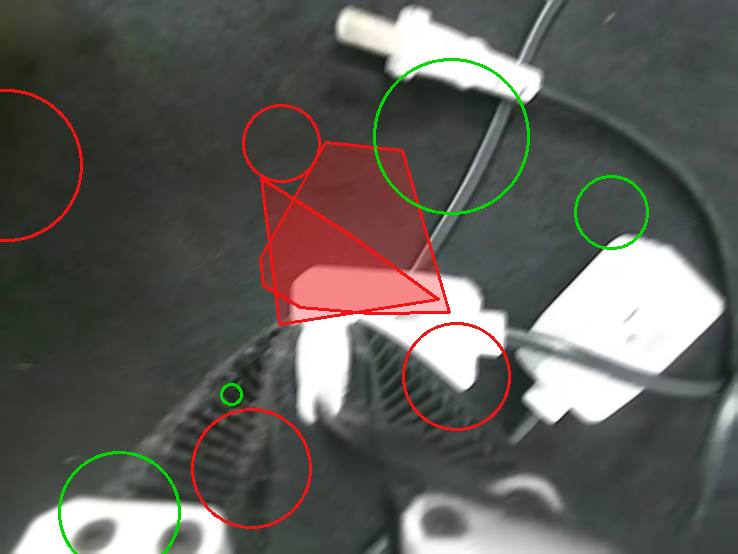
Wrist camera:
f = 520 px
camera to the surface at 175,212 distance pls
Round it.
14 centimetres.
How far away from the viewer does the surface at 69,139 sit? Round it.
14 centimetres.
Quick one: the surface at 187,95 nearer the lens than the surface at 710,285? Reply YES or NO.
YES.
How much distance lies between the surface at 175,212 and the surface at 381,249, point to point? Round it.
6 centimetres.
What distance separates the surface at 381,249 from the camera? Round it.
15 centimetres.
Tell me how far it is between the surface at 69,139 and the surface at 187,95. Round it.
3 centimetres.
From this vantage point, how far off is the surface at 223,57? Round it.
14 centimetres.
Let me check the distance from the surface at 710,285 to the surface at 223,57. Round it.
16 centimetres.
